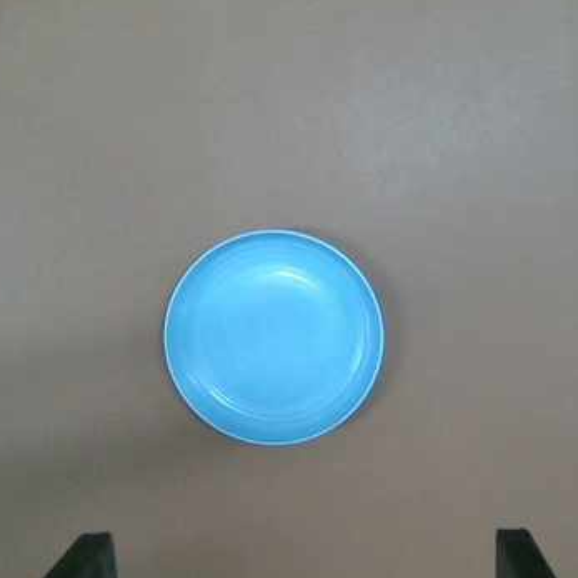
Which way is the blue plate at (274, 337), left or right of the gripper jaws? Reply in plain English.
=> Aligning the TCP with the blue plate at (274, 337) requires a shift to the left.
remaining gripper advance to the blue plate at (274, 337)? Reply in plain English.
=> The fingertips would come level with the blue plate at (274, 337) after a forward move of 439 mm.
